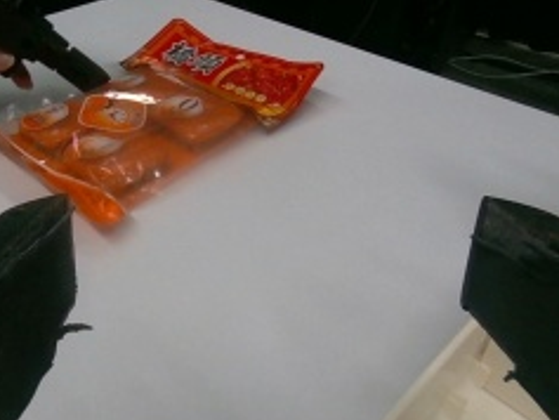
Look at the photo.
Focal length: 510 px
### From this vantage point, how far off is pixel (x=498, y=83)?
A) 102.8 centimeters
B) 356.1 centimeters
C) 191.3 centimeters
D) 662.6 centimeters
C)

### From this vantage point, how far off is pixel (x=10, y=17)?
A) 35.0 centimeters
B) 3.5 centimeters
C) 16.3 centimeters
D) 7.6 centimeters
A)

### From this vantage point, how far off is pixel (x=154, y=55)?
A) 30.9 centimeters
B) 48.4 centimeters
B)

